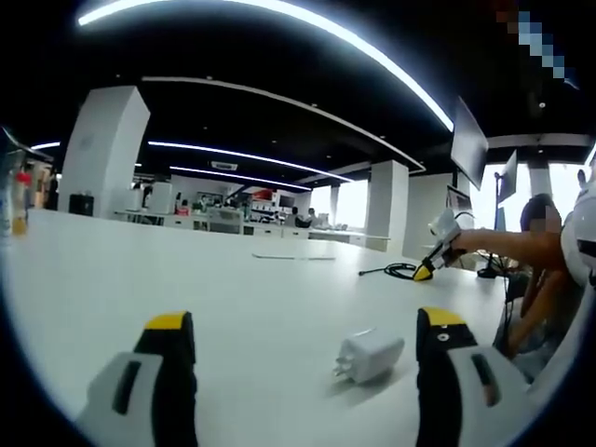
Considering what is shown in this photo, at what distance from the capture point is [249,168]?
18.748 ft

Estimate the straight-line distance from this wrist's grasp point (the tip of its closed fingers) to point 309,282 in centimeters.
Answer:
28.0

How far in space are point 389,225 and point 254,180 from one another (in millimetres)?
4155

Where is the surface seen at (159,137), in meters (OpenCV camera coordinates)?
(-3.549, -2.119, 3.582)

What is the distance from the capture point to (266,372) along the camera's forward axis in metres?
0.124

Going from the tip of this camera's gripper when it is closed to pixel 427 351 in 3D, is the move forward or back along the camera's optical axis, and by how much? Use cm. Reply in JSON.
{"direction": "back", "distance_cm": 6.3}

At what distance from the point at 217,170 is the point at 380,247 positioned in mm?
5142

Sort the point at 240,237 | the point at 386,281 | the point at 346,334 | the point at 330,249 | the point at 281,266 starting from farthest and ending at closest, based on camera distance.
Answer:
the point at 240,237 → the point at 330,249 → the point at 281,266 → the point at 386,281 → the point at 346,334

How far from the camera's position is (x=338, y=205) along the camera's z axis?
6.244 metres

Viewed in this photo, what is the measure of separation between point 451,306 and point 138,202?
118.20 inches

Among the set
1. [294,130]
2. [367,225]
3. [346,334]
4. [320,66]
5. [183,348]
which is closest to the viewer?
[183,348]

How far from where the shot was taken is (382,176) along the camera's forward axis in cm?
461.2

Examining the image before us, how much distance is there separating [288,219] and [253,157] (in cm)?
226.9

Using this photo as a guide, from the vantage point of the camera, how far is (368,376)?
11.0 cm

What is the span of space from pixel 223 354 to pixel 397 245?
4.923 meters

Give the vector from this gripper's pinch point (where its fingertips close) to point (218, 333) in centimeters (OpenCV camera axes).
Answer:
(-8.5, 6.5, 4.2)

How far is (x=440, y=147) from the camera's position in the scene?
3269mm

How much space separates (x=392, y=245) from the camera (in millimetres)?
4337

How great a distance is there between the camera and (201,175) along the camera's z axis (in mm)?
5570

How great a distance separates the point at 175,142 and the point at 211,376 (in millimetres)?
5484

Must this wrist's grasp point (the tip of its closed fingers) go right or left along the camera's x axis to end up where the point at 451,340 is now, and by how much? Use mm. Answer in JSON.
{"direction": "right", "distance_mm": 70}

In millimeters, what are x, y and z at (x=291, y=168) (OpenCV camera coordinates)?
(-336, -1618, 5686)

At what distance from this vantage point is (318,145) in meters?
4.338

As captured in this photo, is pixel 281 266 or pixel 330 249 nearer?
pixel 281 266

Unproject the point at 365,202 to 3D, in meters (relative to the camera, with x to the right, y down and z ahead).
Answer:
(1.855, -0.587, 5.544)

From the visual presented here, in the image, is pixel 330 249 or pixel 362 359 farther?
pixel 330 249
